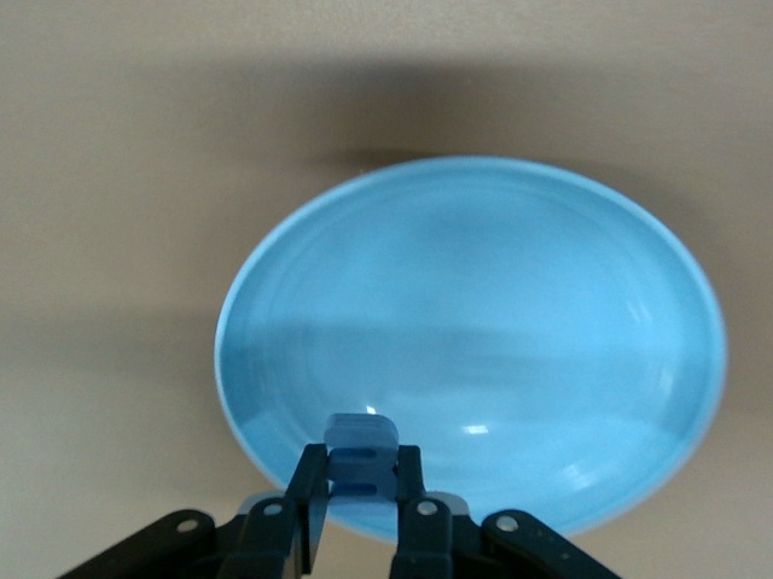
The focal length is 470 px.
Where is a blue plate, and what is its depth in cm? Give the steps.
Location: (495, 304)
Edge pixels: (230, 293), (722, 379)
Span in pixels = √((722 - 230)² + (379 - 293)²) = 499 px
Actual span ≈ 19.0 cm
Depth = focal length × actual span / span in pixels = 470 × 19.0 / 499 = 17.9 cm
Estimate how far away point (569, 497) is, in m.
0.22
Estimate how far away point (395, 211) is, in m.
0.17
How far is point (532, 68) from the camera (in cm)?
15.0
